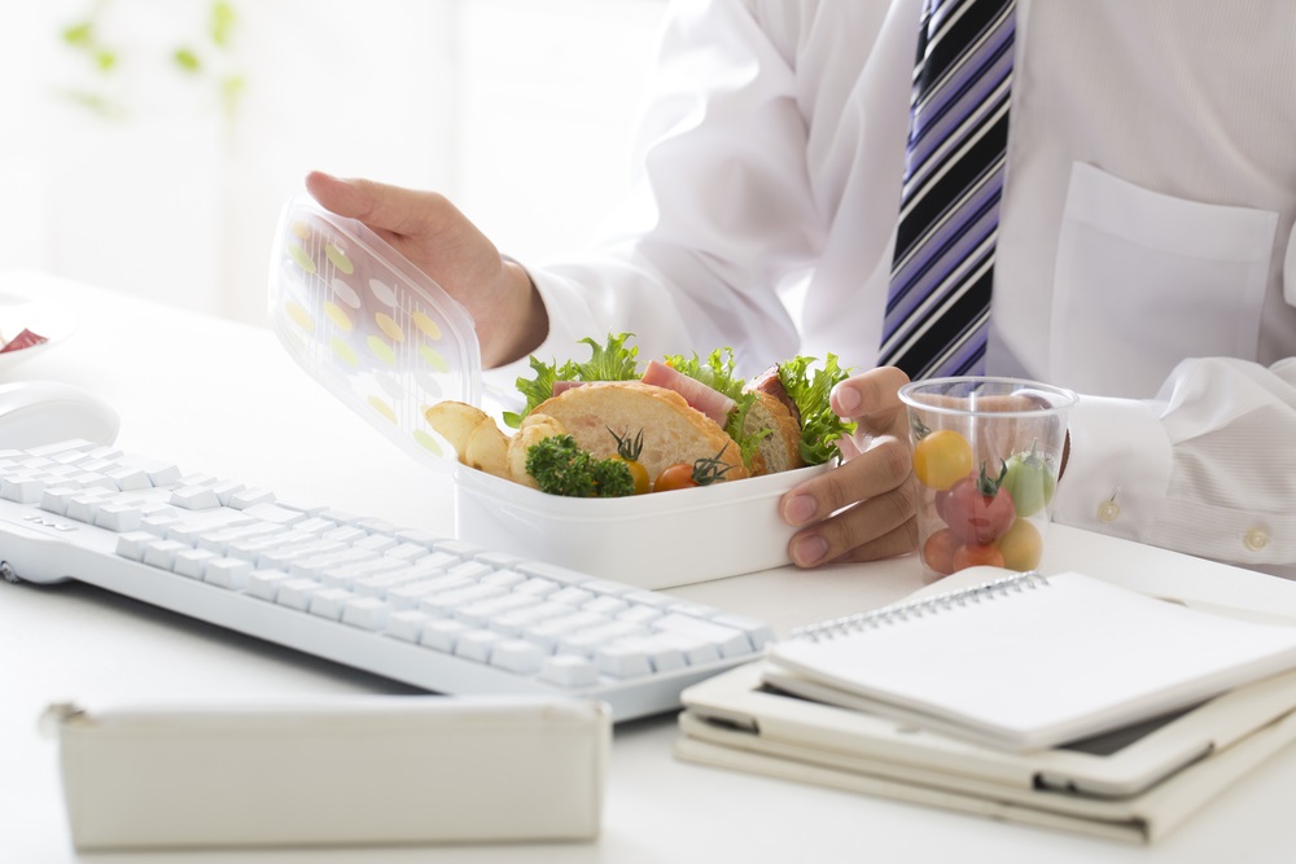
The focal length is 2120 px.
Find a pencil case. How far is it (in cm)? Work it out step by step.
Position in the image: (331, 773)
Edges: (62, 777), (603, 766)
Size in the image = √((603 − 62)² + (777 − 766)²) = 541 px
Actual size ≈ 17.3 cm
Distance from the camera = focal length × actual size / size in the image = 2120 × 17.3 / 541 = 67.8 cm
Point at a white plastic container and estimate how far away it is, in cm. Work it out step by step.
Position in the image: (437, 363)
Edges: (274, 266), (721, 577)
Size in the image = √((721 − 274)² + (577 − 266)²) = 545 px
Actual size ≈ 24.6 cm
Distance from the camera = focal length × actual size / size in the image = 2120 × 24.6 / 545 = 95.7 cm
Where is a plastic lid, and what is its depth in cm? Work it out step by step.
Position in the image: (371, 327)
Edges: (280, 218), (456, 461)
Size in the image = √((456 − 280)² + (461 − 218)²) = 300 px
Actual size ≈ 14.0 cm
Distance from the camera = focal length × actual size / size in the image = 2120 × 14.0 / 300 = 98.9 cm
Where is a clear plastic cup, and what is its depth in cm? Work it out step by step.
Position in the image: (985, 469)
Edges: (975, 565), (993, 378)
Size in the image = √((993 − 975)² + (565 − 378)²) = 188 px
Actual size ≈ 8.0 cm
Distance from the camera = focal length × actual size / size in the image = 2120 × 8.0 / 188 = 90.2 cm
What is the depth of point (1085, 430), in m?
1.159
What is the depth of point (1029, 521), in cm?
91.0
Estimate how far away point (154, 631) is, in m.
0.836
